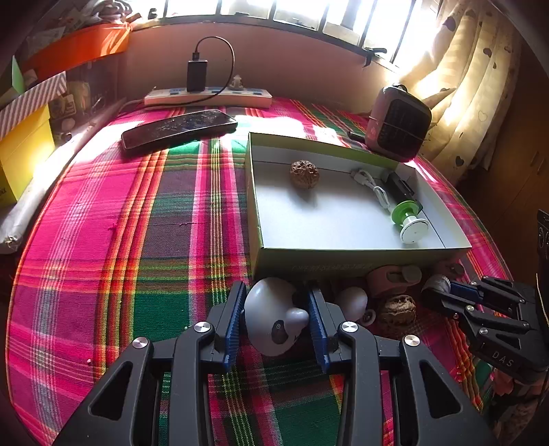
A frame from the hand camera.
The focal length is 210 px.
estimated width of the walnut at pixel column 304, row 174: 0.028 meters
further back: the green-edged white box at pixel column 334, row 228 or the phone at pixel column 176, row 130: the phone
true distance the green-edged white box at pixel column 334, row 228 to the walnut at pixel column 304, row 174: 0.057 meters
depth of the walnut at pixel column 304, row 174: 0.190 meters
